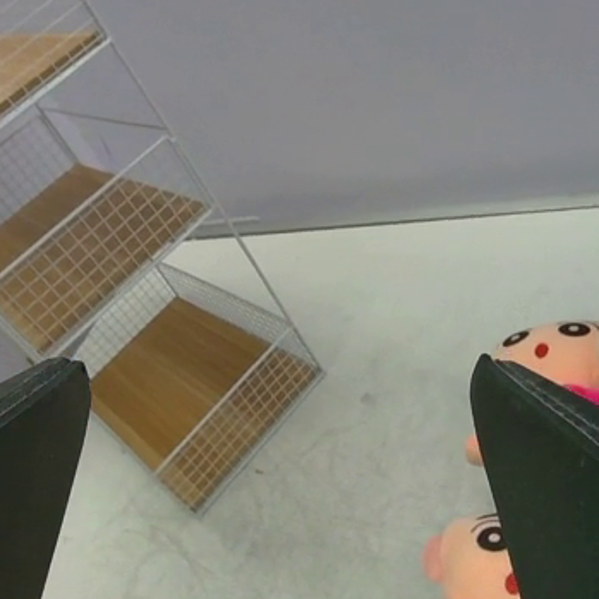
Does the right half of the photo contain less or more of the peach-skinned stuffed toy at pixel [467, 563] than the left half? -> more
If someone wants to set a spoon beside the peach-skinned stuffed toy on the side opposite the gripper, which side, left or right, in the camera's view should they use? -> right
